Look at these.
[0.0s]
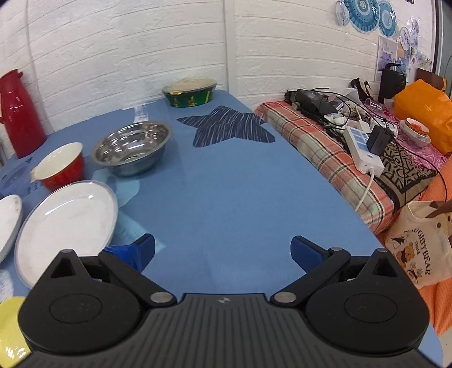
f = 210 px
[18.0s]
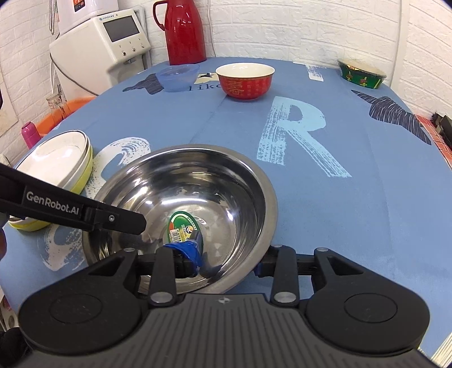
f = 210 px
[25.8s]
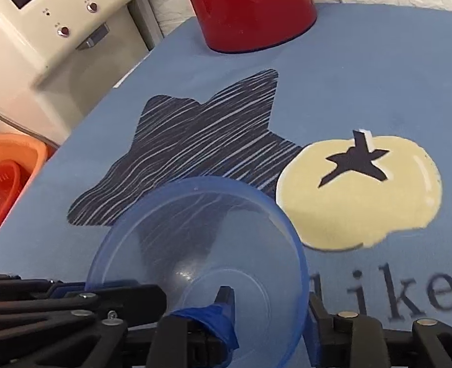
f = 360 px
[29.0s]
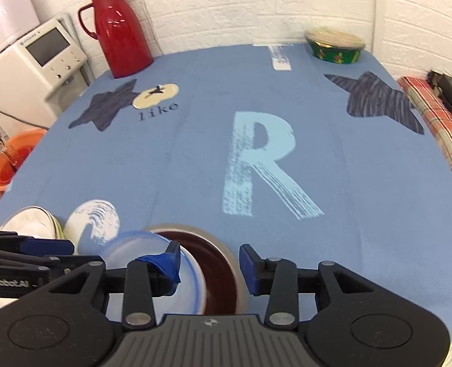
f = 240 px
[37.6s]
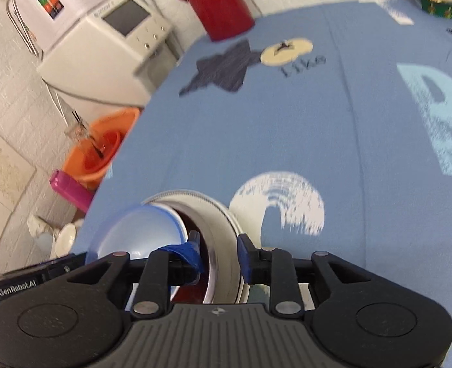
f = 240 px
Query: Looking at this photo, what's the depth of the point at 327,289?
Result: 6.6 cm
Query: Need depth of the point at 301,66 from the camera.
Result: 35.3 cm
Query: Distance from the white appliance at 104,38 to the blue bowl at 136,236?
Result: 57.5 cm
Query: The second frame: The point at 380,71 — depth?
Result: 43.8 cm
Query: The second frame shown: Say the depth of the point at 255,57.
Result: 65.2 cm
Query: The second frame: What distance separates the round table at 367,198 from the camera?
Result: 18.9 cm
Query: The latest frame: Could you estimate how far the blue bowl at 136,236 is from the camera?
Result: 19.0 cm
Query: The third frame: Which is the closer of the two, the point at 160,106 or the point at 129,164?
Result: the point at 129,164
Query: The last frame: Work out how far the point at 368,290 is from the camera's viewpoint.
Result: 5.9 cm
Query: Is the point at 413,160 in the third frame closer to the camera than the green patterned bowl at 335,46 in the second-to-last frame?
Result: yes
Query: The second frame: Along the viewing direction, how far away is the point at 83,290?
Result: 5.0 cm
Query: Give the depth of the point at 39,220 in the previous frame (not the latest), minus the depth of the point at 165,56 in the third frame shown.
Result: -14.8 cm
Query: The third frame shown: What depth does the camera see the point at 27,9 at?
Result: 36.1 cm
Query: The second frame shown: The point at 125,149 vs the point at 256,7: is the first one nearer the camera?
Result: yes
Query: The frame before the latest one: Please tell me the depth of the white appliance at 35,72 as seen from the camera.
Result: 50.5 cm
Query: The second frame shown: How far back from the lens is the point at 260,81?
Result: 31.8 cm
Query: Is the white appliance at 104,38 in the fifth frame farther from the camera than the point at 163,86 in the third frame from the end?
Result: yes
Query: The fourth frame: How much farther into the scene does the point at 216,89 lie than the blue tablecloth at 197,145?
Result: 10.2 cm
